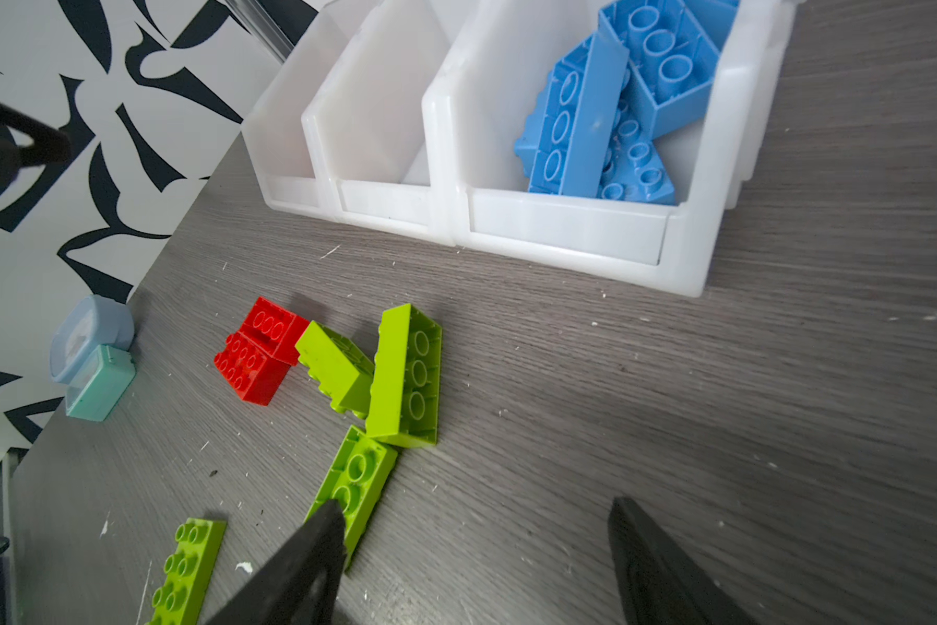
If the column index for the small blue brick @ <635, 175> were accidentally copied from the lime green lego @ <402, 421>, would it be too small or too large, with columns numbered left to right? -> Too small.
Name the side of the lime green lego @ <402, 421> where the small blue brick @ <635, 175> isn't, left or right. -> Left.
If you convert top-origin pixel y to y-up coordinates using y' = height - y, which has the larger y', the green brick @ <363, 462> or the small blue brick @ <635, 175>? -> The small blue brick.
